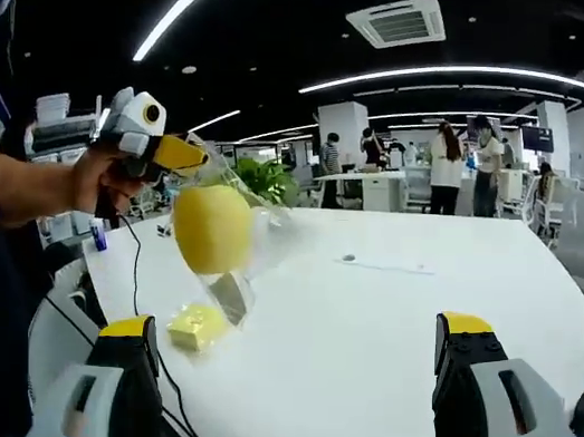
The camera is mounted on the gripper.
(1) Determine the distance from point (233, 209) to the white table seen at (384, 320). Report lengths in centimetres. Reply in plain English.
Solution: The Euclidean distance from point (233, 209) to the white table seen at (384, 320) measures 35cm.
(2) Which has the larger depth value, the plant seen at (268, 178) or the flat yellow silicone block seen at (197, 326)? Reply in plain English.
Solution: Given the plant seen at (268, 178) and the flat yellow silicone block seen at (197, 326), the farther one from the lens is the plant.
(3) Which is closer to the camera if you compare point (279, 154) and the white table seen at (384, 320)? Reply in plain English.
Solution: When point (279, 154) and the white table seen at (384, 320) are compared by distance to the camera, the closer is the white table seen at (384, 320).
